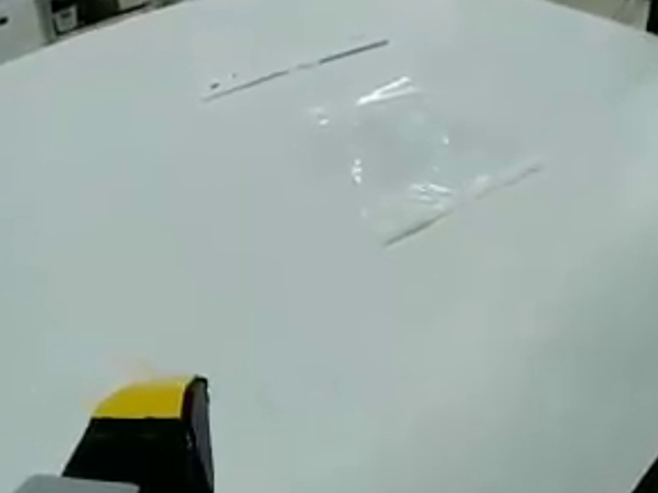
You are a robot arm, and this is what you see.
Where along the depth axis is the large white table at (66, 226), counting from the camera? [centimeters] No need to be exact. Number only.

40

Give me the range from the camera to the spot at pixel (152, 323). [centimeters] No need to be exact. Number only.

31

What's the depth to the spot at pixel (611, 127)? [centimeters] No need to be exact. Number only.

44

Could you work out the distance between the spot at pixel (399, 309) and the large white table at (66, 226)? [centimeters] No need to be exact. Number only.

32

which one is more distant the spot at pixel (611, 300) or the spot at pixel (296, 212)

spot at pixel (296, 212)

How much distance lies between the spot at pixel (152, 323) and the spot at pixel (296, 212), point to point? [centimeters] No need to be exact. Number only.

15

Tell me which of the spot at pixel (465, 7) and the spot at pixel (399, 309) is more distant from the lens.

spot at pixel (465, 7)

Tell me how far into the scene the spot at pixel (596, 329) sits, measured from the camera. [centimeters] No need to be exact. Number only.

26

